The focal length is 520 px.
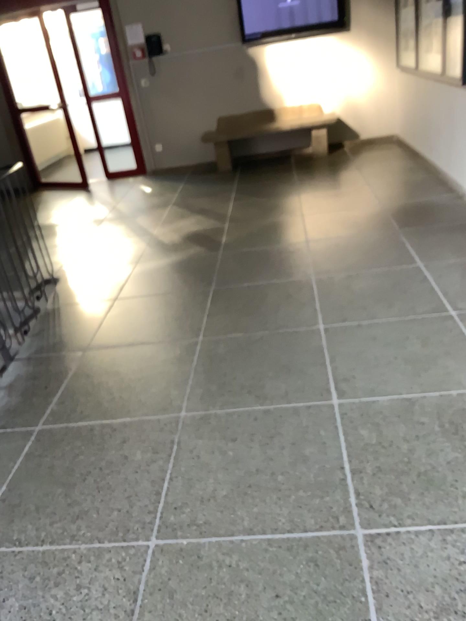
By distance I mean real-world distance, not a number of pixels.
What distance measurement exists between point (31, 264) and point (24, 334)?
518 mm

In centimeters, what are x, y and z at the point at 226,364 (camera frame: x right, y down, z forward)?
(-4, 28, 269)

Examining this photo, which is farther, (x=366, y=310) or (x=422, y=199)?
(x=422, y=199)

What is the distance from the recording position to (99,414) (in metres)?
2.47

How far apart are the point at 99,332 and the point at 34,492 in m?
1.29

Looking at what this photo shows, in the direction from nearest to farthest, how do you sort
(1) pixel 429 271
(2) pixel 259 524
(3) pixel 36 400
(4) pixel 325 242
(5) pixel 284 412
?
(2) pixel 259 524 < (5) pixel 284 412 < (3) pixel 36 400 < (1) pixel 429 271 < (4) pixel 325 242

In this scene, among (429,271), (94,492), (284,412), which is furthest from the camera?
(429,271)

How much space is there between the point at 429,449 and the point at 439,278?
1.49 meters

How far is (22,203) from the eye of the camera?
3660 mm

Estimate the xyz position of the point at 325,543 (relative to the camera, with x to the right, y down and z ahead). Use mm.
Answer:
(291, 747, 1666)

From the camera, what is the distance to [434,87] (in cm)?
478

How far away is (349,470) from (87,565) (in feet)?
3.16

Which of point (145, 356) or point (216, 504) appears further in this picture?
point (145, 356)

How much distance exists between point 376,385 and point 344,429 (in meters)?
0.32

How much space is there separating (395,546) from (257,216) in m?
3.56

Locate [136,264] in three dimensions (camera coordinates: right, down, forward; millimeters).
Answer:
(-786, -355, 4199)

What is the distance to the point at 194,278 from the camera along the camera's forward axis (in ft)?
12.4

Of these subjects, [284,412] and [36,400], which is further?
[36,400]

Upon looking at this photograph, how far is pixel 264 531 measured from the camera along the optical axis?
174 cm

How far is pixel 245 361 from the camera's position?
2.69 metres

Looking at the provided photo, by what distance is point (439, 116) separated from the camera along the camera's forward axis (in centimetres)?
472

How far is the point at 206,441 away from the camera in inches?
86.3

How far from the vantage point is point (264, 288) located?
3.43 m
